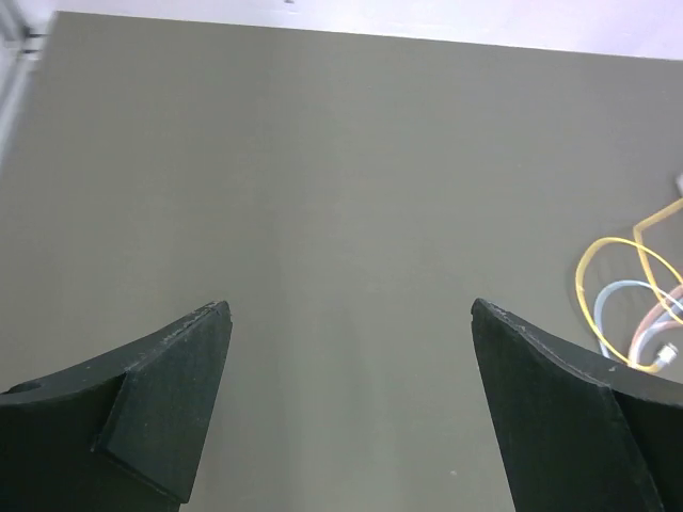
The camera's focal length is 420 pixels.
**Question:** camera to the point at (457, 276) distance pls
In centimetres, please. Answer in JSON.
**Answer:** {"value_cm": 42.5}

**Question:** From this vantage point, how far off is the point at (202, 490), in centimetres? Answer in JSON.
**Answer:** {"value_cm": 30.5}

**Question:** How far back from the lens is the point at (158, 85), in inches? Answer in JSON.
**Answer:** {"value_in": 19.2}

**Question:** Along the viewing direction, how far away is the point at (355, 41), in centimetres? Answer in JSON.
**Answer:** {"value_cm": 58.2}

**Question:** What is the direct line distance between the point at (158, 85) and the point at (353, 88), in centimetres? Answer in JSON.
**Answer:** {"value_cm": 23.6}

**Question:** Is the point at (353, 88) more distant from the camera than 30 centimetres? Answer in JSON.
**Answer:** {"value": true}

